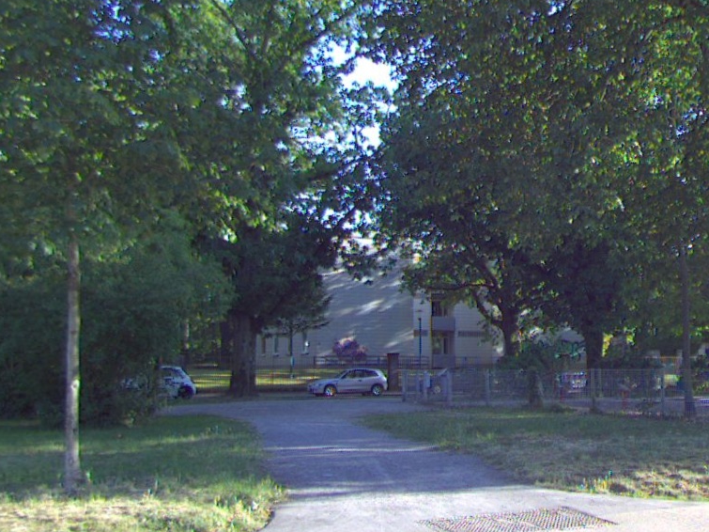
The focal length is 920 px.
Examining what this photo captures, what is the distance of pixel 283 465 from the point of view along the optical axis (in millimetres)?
11157

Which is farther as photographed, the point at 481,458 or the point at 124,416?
the point at 124,416

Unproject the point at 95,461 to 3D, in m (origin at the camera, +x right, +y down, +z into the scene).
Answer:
(-3.05, 2.27, 11.52)

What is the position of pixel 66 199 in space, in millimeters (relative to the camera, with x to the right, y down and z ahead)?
(-2353, -510, 8266)

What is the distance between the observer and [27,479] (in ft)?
32.6

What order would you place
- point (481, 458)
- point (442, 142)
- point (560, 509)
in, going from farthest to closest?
point (442, 142), point (481, 458), point (560, 509)

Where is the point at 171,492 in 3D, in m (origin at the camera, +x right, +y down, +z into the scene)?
(-1.72, 2.09, 9.07)

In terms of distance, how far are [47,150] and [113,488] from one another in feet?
10.3

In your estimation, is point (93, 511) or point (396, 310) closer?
point (93, 511)

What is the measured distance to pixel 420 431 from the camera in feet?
50.6

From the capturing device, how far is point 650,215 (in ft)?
52.1

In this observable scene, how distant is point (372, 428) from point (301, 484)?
6330mm

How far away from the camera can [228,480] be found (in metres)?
9.68

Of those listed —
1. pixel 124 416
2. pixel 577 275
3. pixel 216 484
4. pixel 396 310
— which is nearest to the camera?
pixel 216 484

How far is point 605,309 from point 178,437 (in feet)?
86.1

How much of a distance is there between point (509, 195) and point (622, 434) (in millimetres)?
3751

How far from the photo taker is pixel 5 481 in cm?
1026

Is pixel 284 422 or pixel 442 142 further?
pixel 284 422

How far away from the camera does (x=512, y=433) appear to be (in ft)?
45.8

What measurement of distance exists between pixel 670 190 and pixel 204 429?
8733 mm

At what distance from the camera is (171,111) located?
348 inches

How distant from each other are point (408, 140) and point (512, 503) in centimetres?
592

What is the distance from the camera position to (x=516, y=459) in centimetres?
1120
